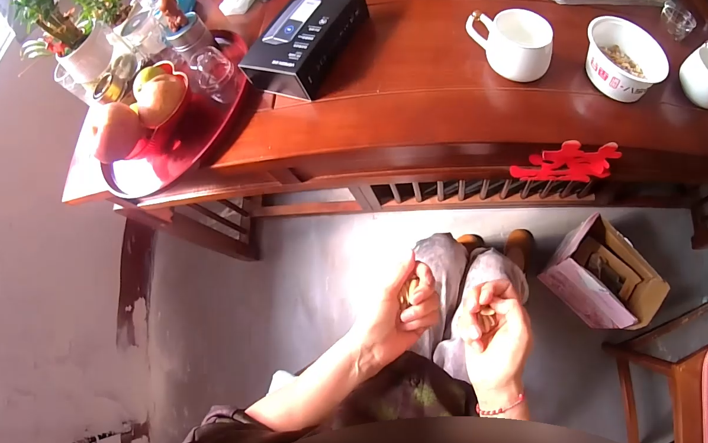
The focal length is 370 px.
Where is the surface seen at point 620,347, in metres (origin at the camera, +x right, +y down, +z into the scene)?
(0.792, 0.358, 0.823)

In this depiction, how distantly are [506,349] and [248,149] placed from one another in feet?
1.304

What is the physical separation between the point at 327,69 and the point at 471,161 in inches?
12.88

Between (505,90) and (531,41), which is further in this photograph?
(505,90)

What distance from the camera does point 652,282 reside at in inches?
27.05

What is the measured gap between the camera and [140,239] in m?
1.263

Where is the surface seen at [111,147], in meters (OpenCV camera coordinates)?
(-0.328, -0.108, 0.406)

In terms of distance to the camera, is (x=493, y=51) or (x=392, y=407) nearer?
(x=392, y=407)

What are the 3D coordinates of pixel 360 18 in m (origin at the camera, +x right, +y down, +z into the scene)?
(0.005, -0.303, 0.482)

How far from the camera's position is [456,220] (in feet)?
3.564

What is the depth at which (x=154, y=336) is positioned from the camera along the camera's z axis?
1209 millimetres

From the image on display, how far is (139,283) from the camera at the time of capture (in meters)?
1.242

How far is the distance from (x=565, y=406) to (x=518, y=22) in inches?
40.87

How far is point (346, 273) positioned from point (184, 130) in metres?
0.708

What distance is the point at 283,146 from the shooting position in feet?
1.508

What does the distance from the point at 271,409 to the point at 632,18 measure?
78.2 centimetres

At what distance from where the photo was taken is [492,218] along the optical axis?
1.050 metres

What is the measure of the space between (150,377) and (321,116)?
1.251 m

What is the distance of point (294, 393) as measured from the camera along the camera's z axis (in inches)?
14.97

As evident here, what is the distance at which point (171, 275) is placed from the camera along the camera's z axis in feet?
4.176
